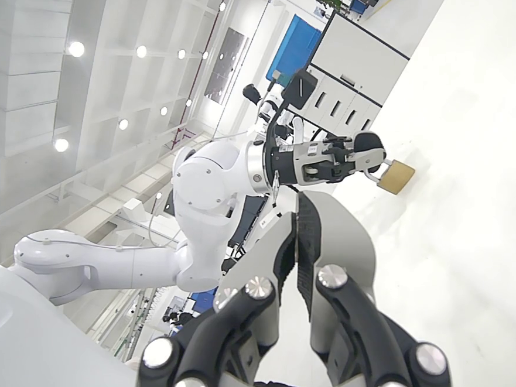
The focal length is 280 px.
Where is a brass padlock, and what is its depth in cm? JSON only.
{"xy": [397, 175], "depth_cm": 38.0}
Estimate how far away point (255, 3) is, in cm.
531.8
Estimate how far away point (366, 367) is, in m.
0.065
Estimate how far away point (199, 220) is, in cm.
43.3
